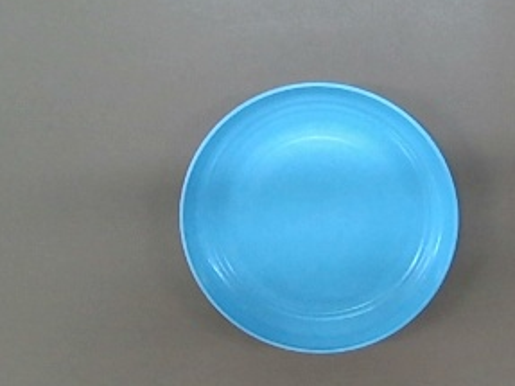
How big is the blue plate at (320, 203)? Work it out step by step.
Real span ≈ 19.8 cm
Edges: (196, 279), (442, 156)
Span in pixels = √((442 − 196)² + (279 − 156)²) = 275 px
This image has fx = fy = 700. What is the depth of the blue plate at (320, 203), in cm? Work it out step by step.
Distance = focal length × real span / span in pixels = 700 × 19.8 / 275 = 50.4 cm
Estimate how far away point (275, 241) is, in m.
0.520
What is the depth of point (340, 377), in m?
0.545
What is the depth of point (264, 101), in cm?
48.6
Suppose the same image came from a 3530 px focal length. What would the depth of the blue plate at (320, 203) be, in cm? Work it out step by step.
Distance = focal length × real span / span in pixels = 3530 × 19.8 / 275 = 254.2 cm
